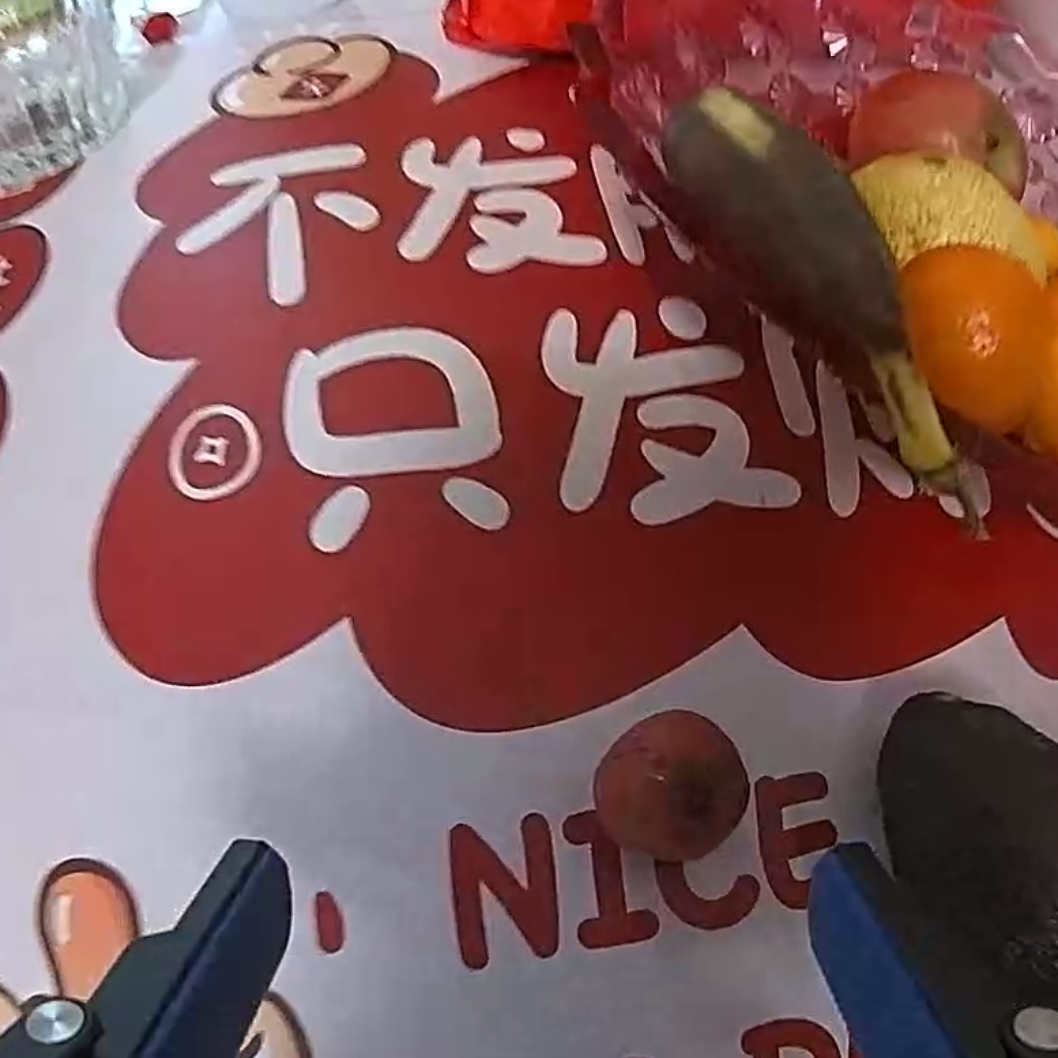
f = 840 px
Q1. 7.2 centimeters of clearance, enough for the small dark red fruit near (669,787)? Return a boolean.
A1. true

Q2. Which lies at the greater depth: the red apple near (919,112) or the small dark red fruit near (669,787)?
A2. The red apple is farther.

